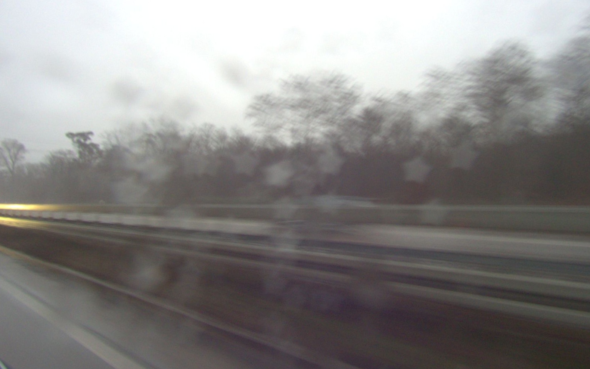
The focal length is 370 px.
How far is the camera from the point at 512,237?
120 inches

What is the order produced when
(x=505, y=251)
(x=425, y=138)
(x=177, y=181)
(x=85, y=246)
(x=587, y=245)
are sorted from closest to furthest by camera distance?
1. (x=587, y=245)
2. (x=505, y=251)
3. (x=85, y=246)
4. (x=425, y=138)
5. (x=177, y=181)

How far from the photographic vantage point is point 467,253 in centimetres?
381

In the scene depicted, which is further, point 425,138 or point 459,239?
point 425,138

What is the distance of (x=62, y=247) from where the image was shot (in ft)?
32.3

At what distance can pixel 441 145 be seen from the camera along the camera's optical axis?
35592 millimetres

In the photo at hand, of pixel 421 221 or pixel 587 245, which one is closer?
pixel 587 245

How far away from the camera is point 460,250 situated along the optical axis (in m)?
3.81

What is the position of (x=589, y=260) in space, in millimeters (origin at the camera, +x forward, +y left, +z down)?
(3061, -2493, 626)

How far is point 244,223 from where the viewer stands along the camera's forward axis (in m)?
5.43

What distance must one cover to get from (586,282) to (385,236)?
1772mm

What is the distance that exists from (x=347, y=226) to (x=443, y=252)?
1.06m

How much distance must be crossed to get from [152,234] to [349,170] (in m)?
5.10

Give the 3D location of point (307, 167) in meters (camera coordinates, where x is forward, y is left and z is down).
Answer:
(4.51, -0.16, -0.20)

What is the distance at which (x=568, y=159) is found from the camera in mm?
30508

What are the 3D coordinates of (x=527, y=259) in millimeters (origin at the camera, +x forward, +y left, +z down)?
(3210, -2059, 643)

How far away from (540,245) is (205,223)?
4743 mm

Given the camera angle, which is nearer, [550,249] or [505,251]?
[550,249]

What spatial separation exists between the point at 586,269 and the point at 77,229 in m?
10.4

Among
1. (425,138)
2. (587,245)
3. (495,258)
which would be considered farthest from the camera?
(425,138)

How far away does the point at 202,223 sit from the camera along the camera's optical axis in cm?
618

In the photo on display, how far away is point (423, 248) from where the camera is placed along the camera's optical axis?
4.16 metres

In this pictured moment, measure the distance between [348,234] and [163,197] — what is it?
64.1 m
